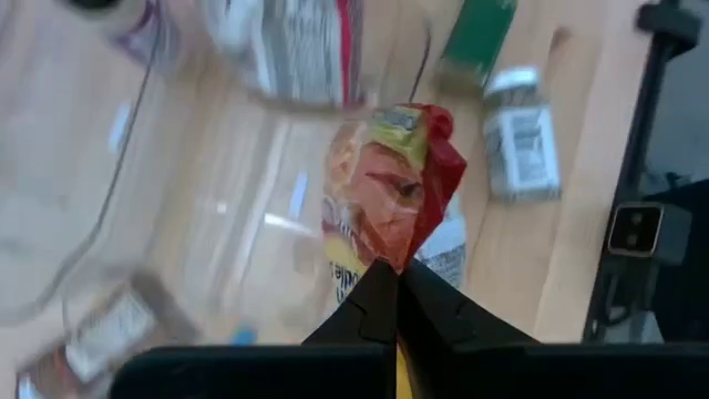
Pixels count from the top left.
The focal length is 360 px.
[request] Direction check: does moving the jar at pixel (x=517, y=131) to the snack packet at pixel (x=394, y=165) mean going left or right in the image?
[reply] Left
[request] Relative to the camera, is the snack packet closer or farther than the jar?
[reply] Closer
